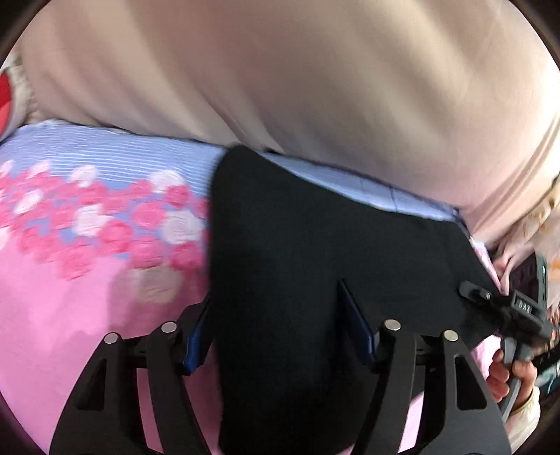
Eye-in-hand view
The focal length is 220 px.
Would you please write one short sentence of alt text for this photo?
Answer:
A piece of black fabric is held up over a pink and blue surface, with black gripper parts in the foreground.
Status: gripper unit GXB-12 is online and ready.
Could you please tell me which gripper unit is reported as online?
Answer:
GXB-12
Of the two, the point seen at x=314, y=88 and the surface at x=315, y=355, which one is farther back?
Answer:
the point seen at x=314, y=88
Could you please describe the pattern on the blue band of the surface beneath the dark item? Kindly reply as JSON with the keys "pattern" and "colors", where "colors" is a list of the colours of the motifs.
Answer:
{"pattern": "floral", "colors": ["pink", "white"]}
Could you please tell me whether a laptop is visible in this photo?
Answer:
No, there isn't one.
